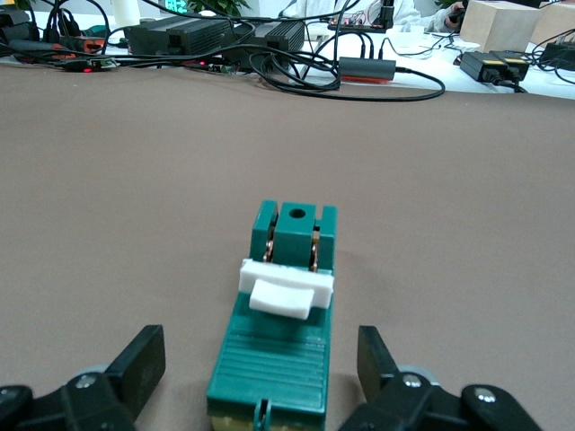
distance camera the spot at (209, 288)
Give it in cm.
~19.8 cm
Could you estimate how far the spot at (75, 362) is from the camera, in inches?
~6.3 in
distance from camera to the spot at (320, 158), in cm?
~33.3 cm
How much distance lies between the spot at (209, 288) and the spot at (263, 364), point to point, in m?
~0.078 m
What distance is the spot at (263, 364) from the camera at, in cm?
~13.0 cm
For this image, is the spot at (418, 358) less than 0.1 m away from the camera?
nope
